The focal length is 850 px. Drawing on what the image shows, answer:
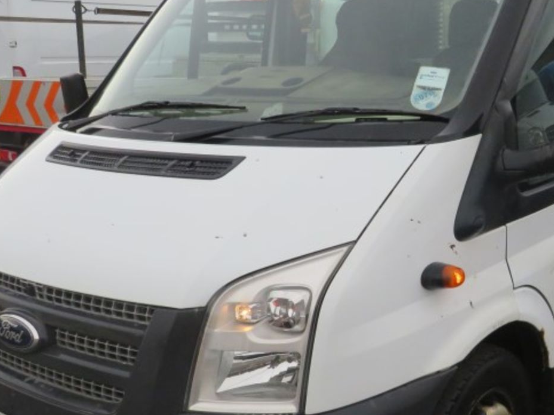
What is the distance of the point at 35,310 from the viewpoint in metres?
2.51

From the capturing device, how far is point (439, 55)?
2837 millimetres

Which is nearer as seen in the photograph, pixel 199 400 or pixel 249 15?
pixel 199 400

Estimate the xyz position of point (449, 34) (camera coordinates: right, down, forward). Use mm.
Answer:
(586, -589, 2870)

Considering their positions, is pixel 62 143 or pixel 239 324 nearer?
pixel 239 324

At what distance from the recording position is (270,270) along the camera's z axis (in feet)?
7.21

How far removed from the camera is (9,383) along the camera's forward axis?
2.60 m

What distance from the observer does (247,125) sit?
9.37 ft

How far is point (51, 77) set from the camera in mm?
11976

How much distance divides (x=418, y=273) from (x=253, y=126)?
0.81 metres

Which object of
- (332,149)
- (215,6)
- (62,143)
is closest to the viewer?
(332,149)

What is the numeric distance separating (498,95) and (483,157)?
226mm

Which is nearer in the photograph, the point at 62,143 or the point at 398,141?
the point at 398,141

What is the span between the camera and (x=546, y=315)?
2907mm

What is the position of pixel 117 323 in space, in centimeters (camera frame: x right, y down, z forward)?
(-42, 31, 231)

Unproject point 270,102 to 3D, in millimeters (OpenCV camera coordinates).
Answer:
(-21, -366, 3009)

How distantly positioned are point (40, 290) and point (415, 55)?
143cm

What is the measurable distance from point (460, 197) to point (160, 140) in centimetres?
103

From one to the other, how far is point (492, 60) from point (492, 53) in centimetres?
3

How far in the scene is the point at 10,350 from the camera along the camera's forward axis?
259cm

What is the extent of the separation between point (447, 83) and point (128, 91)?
1396 mm

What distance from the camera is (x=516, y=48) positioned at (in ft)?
8.93

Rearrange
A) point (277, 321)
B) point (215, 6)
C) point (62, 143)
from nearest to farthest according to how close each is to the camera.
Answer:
1. point (277, 321)
2. point (62, 143)
3. point (215, 6)
